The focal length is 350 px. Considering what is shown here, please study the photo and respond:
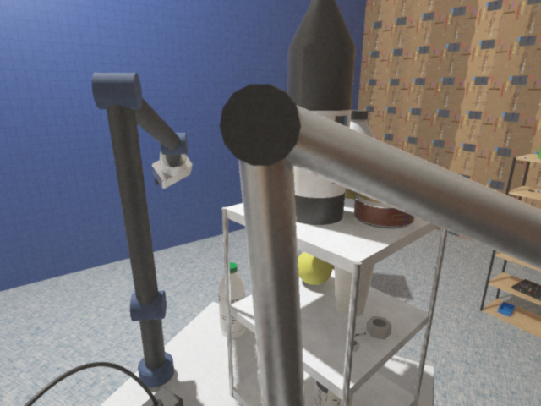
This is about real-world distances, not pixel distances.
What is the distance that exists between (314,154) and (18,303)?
272.2cm

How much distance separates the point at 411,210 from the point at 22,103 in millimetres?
2660

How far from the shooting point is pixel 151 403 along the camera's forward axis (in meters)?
0.606

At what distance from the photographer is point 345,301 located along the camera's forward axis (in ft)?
1.907

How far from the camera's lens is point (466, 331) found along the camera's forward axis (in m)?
2.030

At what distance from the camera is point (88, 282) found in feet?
8.312

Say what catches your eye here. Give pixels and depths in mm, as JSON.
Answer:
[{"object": "nut", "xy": [379, 327], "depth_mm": 536}]

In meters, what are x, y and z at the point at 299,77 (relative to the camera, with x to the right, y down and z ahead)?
(0.037, -0.158, 0.442)

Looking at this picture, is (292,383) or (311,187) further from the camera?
(311,187)

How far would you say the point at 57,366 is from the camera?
69.39 inches

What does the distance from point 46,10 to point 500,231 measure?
2757 mm

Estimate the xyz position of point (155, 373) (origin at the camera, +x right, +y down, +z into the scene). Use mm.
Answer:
(-224, 331, 682)

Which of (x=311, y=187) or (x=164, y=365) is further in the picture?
(x=164, y=365)

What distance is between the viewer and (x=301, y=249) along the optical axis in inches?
17.63

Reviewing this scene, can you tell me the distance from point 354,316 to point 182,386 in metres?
0.462

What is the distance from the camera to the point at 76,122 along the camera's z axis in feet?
7.950

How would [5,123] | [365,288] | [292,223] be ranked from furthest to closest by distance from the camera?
[5,123] → [365,288] → [292,223]

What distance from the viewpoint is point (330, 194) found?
18.89 inches
